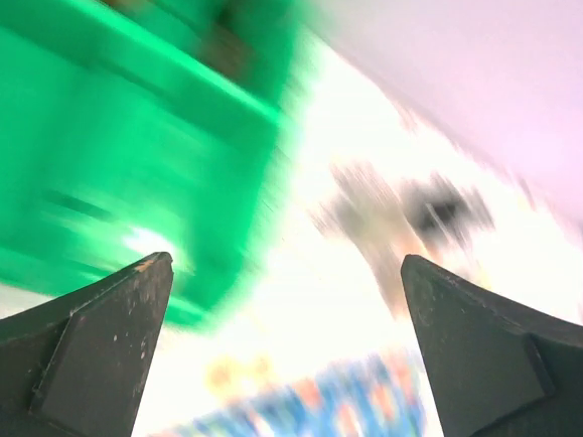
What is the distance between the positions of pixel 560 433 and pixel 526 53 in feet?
1.64

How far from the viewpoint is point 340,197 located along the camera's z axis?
1.468 ft

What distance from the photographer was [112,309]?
0.10m

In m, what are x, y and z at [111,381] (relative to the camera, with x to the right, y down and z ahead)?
(-0.047, 0.042, 0.102)

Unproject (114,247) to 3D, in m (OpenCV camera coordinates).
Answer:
(-0.136, 0.022, 0.302)

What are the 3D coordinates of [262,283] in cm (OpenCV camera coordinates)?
(-2.8, 6.2, 37.8)

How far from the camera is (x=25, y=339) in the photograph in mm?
71

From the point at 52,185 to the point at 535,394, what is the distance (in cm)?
29.7

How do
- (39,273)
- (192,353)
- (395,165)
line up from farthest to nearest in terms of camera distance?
(395,165) → (192,353) → (39,273)

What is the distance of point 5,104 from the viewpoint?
0.901 feet

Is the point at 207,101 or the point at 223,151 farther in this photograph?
the point at 223,151

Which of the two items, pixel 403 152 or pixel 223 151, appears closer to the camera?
pixel 223 151

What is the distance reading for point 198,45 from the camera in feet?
1.10

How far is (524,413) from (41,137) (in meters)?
0.32

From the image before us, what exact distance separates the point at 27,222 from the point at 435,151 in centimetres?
49.3

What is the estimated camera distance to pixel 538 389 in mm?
69

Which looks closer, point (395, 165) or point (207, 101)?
point (207, 101)

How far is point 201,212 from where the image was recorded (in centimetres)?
34.4

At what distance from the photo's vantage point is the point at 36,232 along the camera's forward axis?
0.25 m

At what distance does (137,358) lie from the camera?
11.9cm

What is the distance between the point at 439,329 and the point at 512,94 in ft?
1.68

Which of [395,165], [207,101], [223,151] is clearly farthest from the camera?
[395,165]

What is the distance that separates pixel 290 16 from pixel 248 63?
0.06 metres
